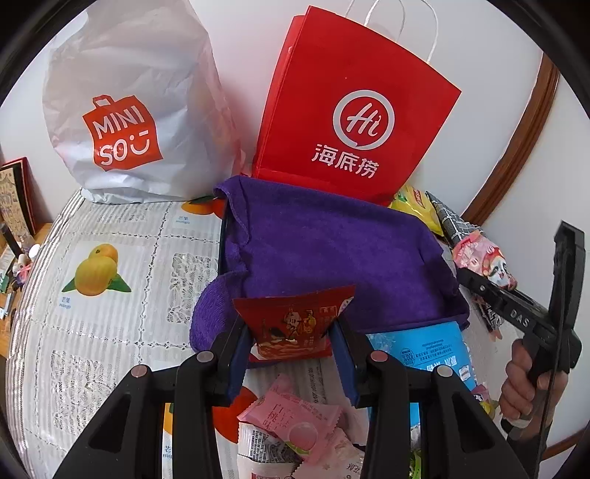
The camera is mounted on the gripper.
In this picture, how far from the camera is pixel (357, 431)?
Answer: About 4.8 inches.
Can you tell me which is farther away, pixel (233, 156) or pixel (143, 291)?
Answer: Pixel (233, 156).
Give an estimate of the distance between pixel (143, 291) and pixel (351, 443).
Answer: About 8.7 inches.
